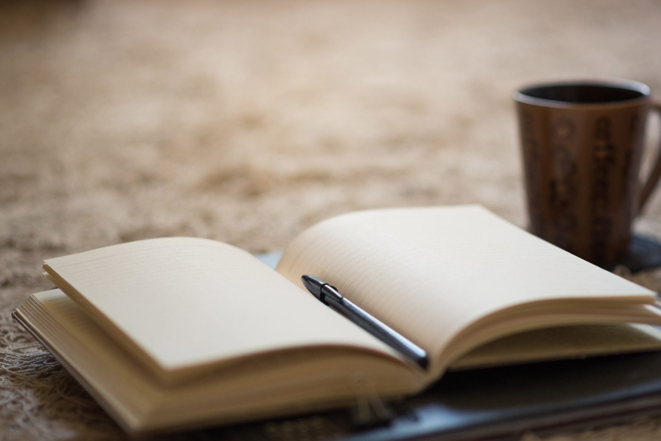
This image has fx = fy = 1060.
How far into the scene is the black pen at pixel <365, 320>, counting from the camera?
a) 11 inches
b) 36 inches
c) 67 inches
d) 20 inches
d) 20 inches

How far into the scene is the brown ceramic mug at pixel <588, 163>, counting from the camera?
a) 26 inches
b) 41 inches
a) 26 inches

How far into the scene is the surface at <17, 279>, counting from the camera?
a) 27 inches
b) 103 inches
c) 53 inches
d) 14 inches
a) 27 inches

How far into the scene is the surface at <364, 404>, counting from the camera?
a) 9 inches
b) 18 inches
b) 18 inches

